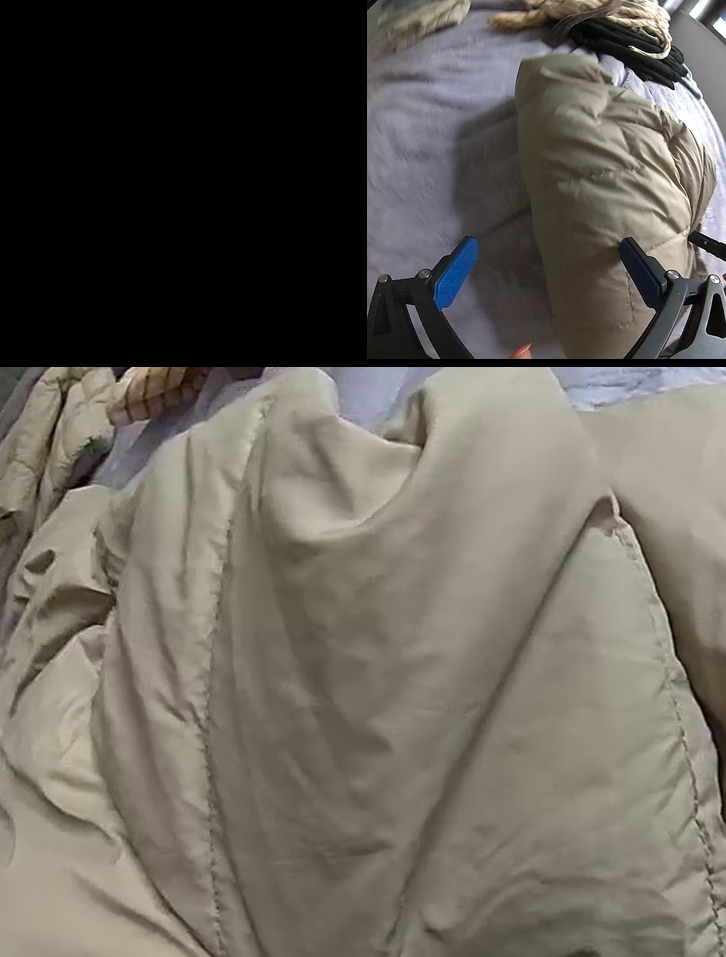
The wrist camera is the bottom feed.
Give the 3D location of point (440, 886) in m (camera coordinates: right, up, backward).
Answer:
(0.012, -0.037, -0.111)

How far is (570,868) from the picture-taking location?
0.101 metres

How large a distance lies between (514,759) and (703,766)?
3.1cm

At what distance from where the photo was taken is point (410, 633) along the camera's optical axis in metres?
0.111

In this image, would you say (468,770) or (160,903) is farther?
(160,903)

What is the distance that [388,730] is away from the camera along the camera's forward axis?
11.1 cm

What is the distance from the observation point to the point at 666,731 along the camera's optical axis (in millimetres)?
103

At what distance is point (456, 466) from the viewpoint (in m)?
0.115

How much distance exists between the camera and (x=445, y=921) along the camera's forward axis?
11.0 cm

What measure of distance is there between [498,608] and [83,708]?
12.2 centimetres

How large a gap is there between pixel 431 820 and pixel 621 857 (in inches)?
1.24

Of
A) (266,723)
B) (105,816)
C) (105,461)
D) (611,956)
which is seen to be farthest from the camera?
(105,461)

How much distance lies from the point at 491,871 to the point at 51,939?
113 mm

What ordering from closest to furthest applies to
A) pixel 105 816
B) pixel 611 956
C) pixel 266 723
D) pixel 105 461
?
pixel 611 956 < pixel 266 723 < pixel 105 816 < pixel 105 461

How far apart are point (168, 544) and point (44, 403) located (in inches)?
32.89

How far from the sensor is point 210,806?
13.9cm

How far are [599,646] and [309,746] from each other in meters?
0.051

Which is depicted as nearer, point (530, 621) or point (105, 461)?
point (530, 621)

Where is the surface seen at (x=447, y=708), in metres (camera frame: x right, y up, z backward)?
(0.013, -0.007, -0.109)

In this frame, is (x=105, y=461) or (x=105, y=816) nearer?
(x=105, y=816)

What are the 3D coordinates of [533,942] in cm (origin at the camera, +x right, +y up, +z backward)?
(2.6, -4.5, -10.2)

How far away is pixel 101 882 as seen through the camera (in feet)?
0.502

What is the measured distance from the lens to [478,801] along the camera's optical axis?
0.110 metres
